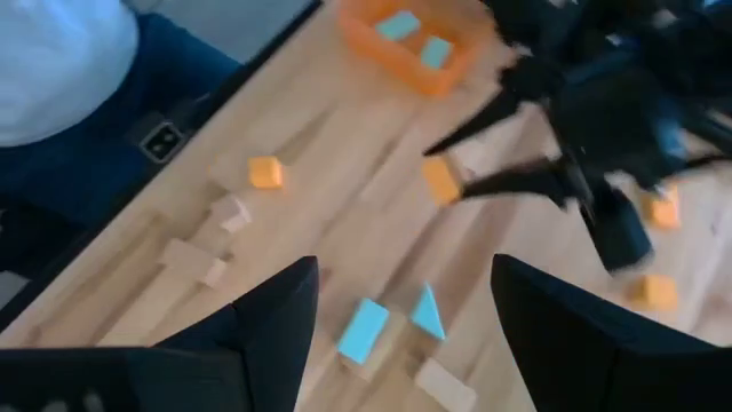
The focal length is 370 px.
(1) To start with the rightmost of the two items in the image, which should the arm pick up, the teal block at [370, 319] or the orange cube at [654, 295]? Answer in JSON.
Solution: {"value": "the orange cube"}
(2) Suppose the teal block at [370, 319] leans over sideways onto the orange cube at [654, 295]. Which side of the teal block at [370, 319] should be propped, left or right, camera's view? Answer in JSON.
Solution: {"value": "right"}
